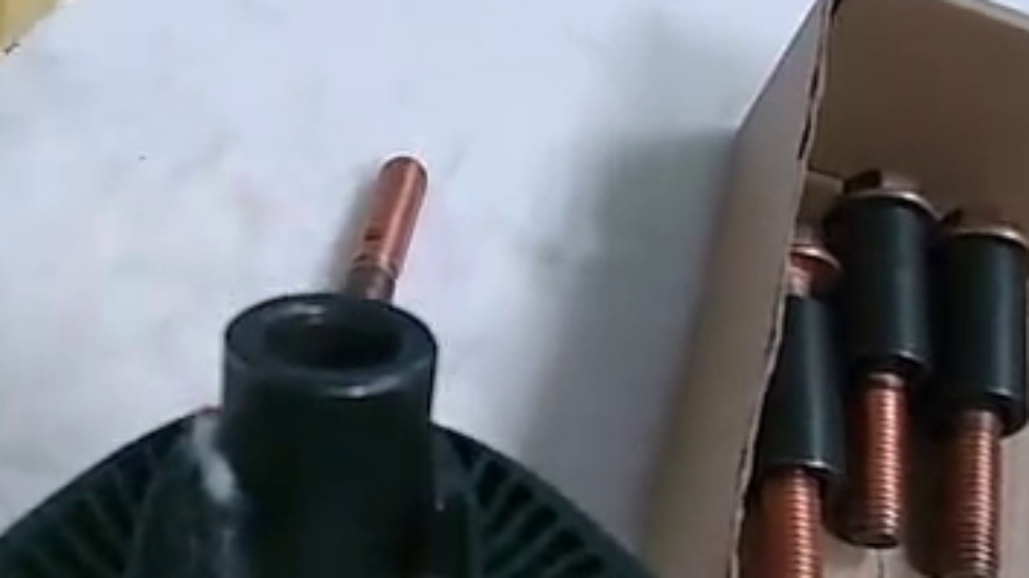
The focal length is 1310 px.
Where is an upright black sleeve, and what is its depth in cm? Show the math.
Pixel: (324, 431)
Endpoints: (210, 508), (431, 513)
Apparent size = sqrt((431 - 210)**2 + (513 - 508)**2) = 221 px
Actual size ~ 2.0 cm
Distance from the camera = focal length * actual size / apparent size = 1310 * 2.0 / 221 = 11.9 cm
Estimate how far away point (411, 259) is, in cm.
24.7
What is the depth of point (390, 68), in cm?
27.4
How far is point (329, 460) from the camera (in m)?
0.111
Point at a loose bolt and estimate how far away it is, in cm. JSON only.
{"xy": [390, 222], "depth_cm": 24.1}
